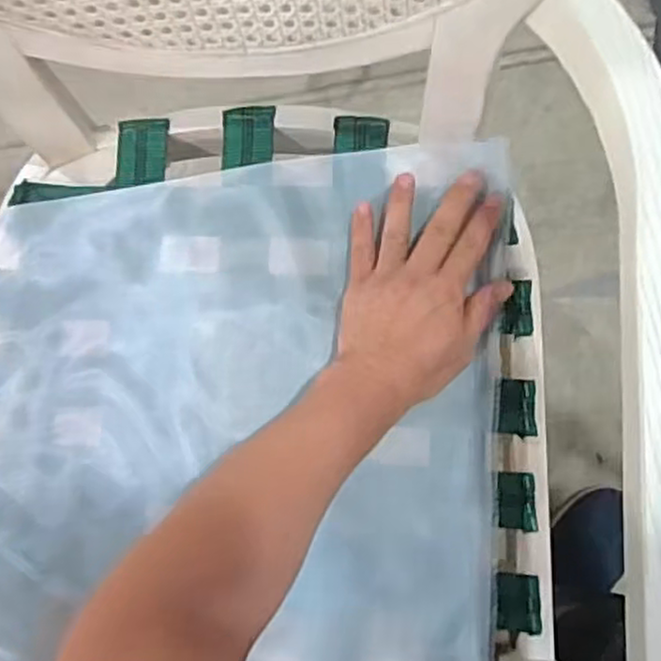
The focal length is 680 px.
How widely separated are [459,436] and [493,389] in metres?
0.04

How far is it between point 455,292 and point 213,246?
20.6cm

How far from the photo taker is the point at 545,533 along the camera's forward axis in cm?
52.5

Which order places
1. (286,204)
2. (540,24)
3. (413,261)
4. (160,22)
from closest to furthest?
(540,24) → (160,22) → (413,261) → (286,204)

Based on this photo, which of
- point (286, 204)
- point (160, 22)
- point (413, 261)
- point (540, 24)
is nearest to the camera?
point (540, 24)

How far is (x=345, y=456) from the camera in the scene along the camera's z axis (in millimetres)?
454

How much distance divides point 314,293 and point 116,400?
19.2 cm

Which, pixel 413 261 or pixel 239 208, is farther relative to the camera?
pixel 239 208

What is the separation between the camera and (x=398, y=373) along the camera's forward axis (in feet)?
1.60

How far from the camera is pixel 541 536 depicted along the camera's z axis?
0.53m

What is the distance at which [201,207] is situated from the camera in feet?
1.93

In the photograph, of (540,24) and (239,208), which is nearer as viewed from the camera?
(540,24)

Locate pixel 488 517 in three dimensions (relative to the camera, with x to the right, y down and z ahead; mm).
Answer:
(120, 144, 520)

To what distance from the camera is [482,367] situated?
0.55 m

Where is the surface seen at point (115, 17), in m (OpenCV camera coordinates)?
(-0.142, -0.203, 0.462)

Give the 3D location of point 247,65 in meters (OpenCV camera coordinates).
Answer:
(-0.061, -0.189, 0.512)

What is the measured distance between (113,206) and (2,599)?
34.2 cm

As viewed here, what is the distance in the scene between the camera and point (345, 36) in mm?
479

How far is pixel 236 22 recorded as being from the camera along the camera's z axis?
47.2 cm

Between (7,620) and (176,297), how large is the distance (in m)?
0.29

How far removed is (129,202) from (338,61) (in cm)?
21.6

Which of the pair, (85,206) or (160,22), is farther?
(85,206)

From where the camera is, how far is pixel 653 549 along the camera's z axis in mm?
343
